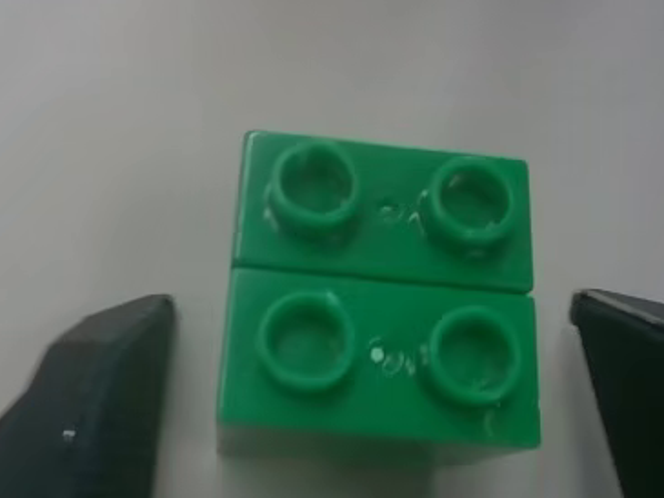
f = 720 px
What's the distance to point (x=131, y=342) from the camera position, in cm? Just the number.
8.6
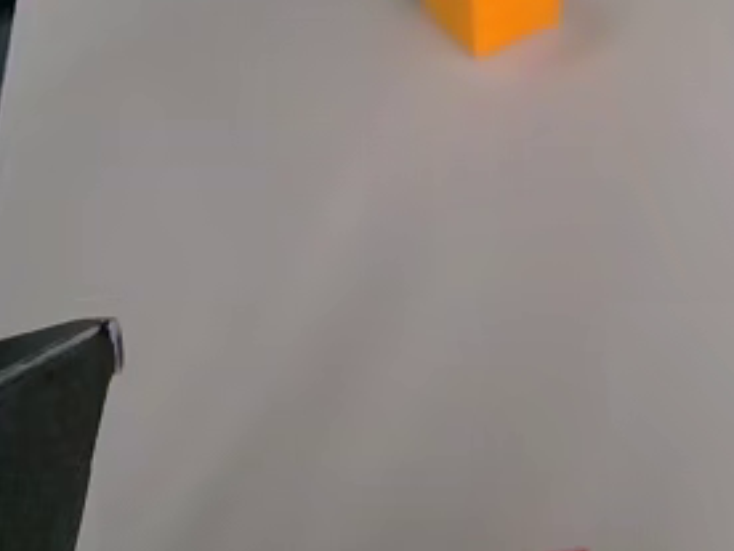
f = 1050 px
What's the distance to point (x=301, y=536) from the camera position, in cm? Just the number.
20.8
